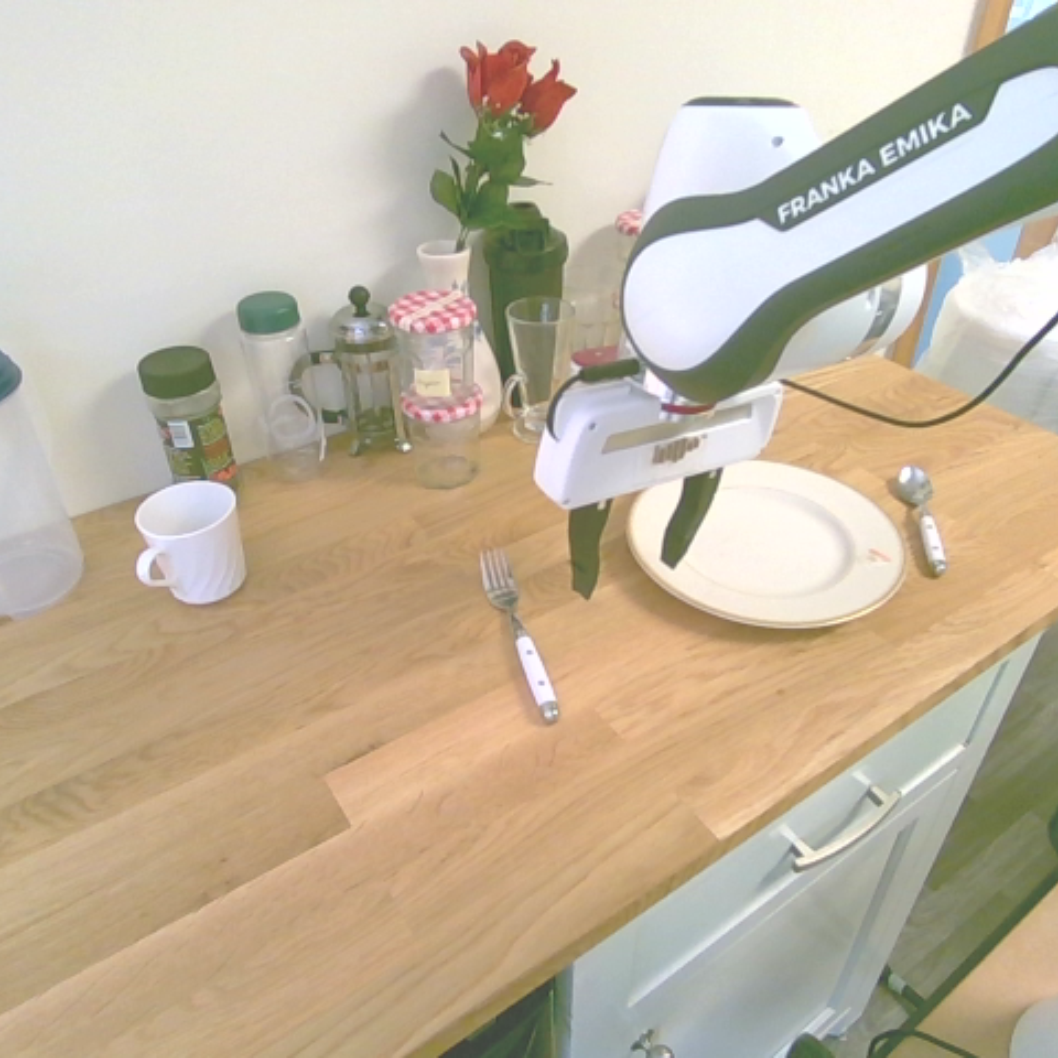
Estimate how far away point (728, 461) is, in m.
0.648
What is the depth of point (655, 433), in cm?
59.1
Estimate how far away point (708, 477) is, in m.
0.657
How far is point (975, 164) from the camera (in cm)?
31.3
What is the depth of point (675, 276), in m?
0.403
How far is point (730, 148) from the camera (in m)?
0.473
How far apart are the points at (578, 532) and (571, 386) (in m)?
0.129
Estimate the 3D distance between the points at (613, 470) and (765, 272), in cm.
22.5
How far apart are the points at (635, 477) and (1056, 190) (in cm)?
32.7
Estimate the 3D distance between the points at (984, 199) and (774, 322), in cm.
9.4
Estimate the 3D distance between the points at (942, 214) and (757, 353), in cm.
9.6
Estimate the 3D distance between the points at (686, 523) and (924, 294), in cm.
26.3
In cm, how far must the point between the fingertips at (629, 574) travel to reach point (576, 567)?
5.3
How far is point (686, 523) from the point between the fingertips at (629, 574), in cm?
6.1
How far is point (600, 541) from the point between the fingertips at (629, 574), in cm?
7.2
